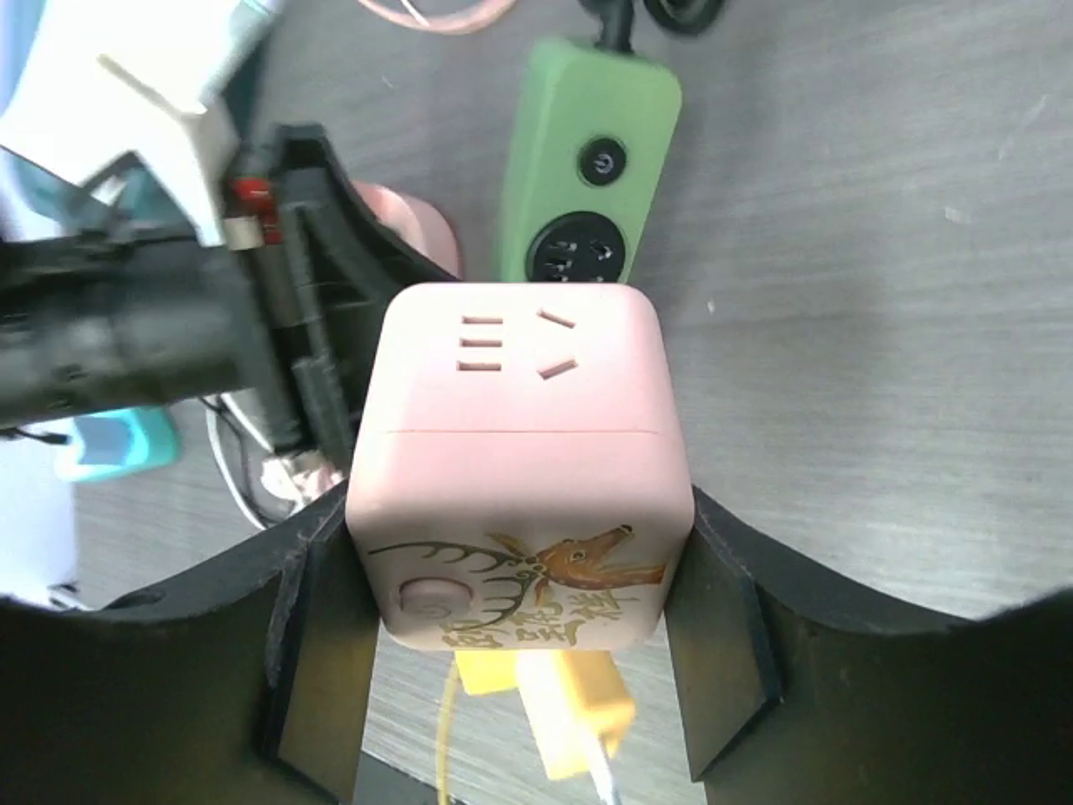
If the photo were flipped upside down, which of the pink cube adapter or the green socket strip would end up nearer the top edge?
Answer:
The pink cube adapter.
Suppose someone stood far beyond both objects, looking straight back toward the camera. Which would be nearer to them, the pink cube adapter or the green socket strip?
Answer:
The green socket strip.
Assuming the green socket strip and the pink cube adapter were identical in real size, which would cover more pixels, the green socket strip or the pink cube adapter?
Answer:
The pink cube adapter.
